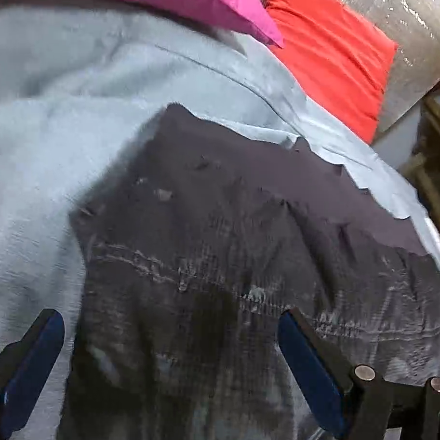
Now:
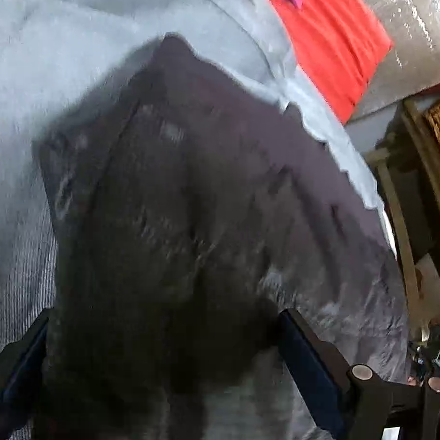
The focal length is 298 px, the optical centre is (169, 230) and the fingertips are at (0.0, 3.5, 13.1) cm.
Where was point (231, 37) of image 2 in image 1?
[230, 91]
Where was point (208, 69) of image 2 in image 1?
[207, 127]
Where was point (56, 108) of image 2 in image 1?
[84, 185]
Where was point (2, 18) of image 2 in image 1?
[31, 119]
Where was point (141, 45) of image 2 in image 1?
[149, 119]
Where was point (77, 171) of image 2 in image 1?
[98, 231]
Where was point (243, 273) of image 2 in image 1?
[226, 291]
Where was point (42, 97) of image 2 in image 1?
[73, 178]
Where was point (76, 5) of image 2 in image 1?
[89, 96]
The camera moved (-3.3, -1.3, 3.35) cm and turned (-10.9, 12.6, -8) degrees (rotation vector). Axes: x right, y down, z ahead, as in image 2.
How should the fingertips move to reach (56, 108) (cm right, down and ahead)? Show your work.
Match in image 1: (84, 185)
Lens distortion: too large to triangulate
Depth ≈ 12.9 cm
Right of the camera ≈ -5.5 cm
Down from the camera ≈ -6.0 cm
Offset = (right, down, depth) - fingertips = (-5.5, -6.0, 12.9) - (0.0, 3.5, 13.1) = (-5.5, -9.5, -0.2) cm
Is that point where the fingertips would close? no
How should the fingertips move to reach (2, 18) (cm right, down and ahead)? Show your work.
Match in image 1: (31, 119)
Lens distortion: too large to triangulate
Depth ≈ 12.2 cm
Right of the camera ≈ -9.9 cm
Down from the camera ≈ -12.6 cm
Offset = (right, down, depth) - fingertips = (-9.9, -12.6, 12.2) - (0.0, 3.5, 13.1) = (-9.9, -16.1, -0.9) cm
Is that point where the fingertips would close? no
